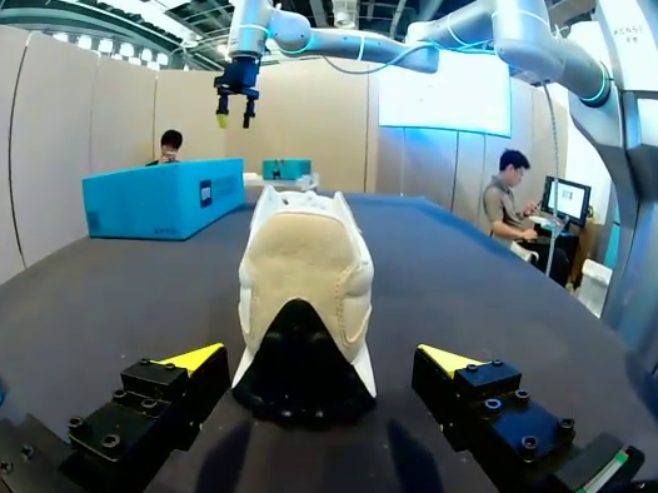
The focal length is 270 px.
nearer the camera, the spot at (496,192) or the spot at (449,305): the spot at (449,305)
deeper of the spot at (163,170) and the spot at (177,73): the spot at (177,73)
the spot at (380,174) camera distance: 7.5 ft
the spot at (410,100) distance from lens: 5.7 ft
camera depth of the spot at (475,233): 1.8 ft
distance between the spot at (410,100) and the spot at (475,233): 5.4 ft
